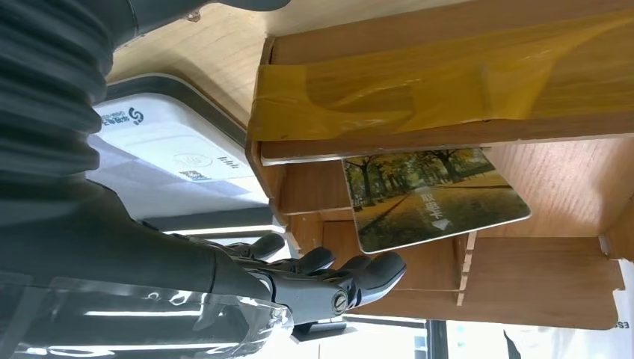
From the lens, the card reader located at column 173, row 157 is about 24.8 cm away.
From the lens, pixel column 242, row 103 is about 22.9 cm away.
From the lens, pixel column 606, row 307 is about 20.7 cm away.
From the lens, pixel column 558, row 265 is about 22.3 cm away.
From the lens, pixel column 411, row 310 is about 24.0 cm away.
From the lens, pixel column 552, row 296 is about 21.7 cm away.
